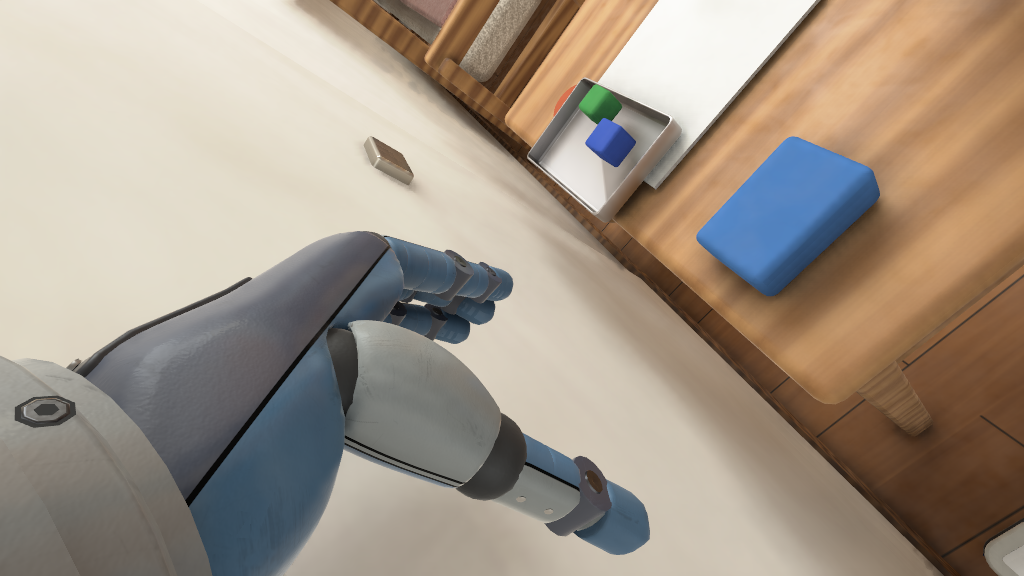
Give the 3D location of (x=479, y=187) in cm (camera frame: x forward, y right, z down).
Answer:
(80.3, -6.0, -18.7)

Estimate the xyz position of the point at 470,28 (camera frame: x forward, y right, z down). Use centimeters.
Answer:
(97.0, -9.3, -58.3)

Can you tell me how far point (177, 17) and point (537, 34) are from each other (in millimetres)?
1480

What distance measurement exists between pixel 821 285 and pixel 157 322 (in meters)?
0.441

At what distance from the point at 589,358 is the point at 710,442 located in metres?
0.178

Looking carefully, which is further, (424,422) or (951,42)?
(951,42)

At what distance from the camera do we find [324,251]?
97mm

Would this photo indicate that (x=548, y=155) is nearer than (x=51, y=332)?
No

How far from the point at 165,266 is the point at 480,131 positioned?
6.407 ft

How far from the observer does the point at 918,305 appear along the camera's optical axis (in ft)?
1.057

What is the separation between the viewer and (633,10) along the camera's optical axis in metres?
0.651

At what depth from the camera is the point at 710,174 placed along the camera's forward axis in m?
0.477

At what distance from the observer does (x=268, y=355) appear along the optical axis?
0.064 m

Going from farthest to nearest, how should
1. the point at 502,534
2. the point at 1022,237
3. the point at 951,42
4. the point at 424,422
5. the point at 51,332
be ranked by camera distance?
the point at 951,42 → the point at 1022,237 → the point at 502,534 → the point at 51,332 → the point at 424,422

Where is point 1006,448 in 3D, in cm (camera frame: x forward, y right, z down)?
(77.8, 89.1, 28.9)

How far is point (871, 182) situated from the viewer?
0.334 meters

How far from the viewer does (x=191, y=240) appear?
211 millimetres

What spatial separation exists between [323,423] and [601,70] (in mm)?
712

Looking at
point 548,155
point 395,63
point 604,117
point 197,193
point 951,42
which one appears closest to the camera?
point 197,193

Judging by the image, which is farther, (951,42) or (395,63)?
(395,63)

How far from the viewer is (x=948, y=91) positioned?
0.349m

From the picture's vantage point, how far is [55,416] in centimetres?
4.0

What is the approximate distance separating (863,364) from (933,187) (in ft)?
0.488
